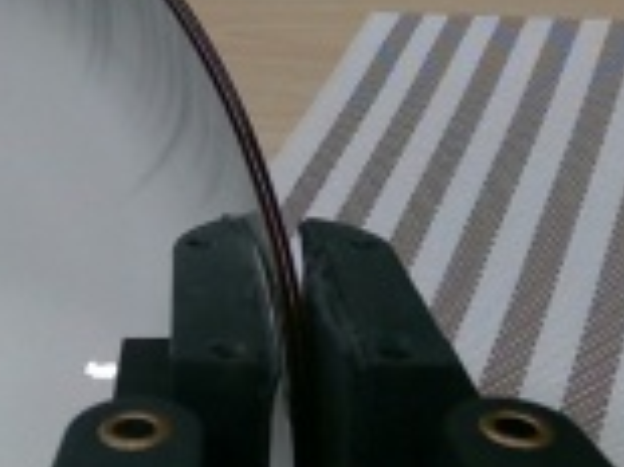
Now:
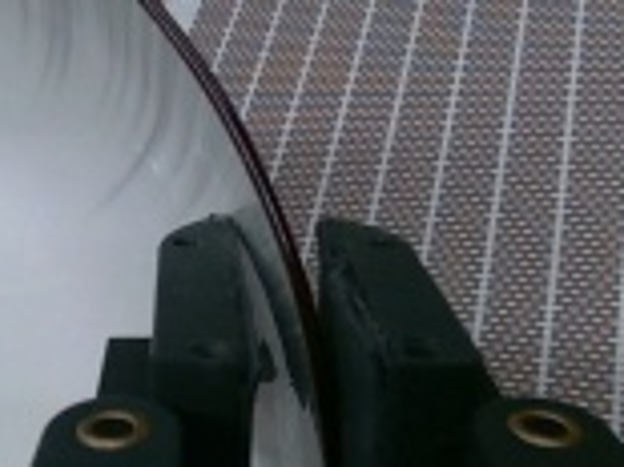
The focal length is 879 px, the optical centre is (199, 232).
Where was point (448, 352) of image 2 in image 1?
on the gripper
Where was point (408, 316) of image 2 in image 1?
on the gripper
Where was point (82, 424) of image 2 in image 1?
on the gripper
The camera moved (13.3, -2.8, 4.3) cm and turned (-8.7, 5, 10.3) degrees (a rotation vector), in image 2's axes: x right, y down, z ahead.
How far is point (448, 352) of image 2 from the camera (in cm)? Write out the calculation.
Match in image 1: it moves with the camera, so can't triangulate
Estimated depth ≈ 7.3 cm
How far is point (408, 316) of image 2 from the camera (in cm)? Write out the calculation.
Match in image 1: it moves with the camera, so can't triangulate
Estimated depth ≈ 8.0 cm
